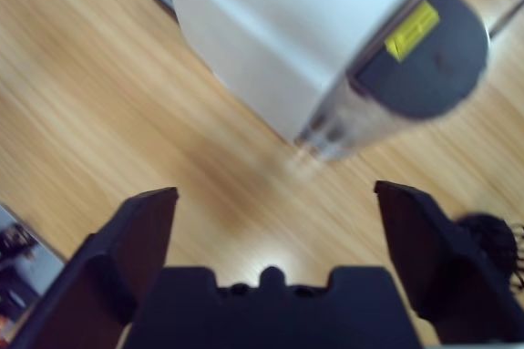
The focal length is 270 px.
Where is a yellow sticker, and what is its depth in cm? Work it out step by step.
Pixel: (416, 26)
Opposite edges: (402, 21), (421, 39)
Size in pixels = sqrt((421 - 402)**2 + (39 - 21)**2) = 26 px
Real size ~ 1.6 cm
Depth = focal length * real size / size in pixels = 270 * 1.6 / 26 = 16.6 cm
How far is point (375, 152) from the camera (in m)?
0.345
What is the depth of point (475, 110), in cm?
36.4
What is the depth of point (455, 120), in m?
0.360
